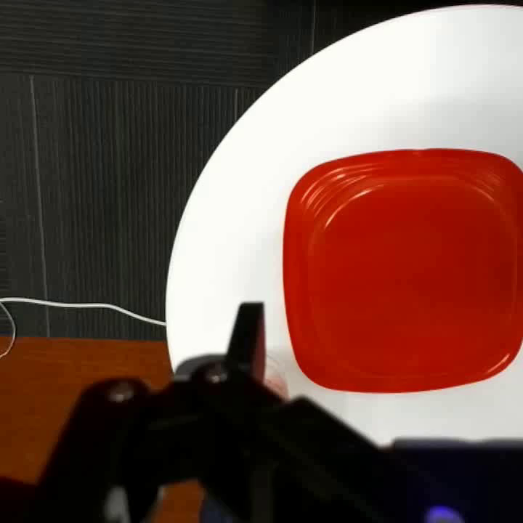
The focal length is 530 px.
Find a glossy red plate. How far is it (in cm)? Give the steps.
Location: (410, 231)
Edge pixels: (405, 150), (414, 391)
Size in the image = √((414 − 405)² + (391 − 150)²) = 241 px
True size ≈ 24.7 cm
Depth = focal length × true size / size in the image = 530 × 24.7 / 241 = 54.3 cm
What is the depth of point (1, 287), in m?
1.276
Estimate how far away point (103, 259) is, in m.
1.264
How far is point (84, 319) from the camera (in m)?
1.304
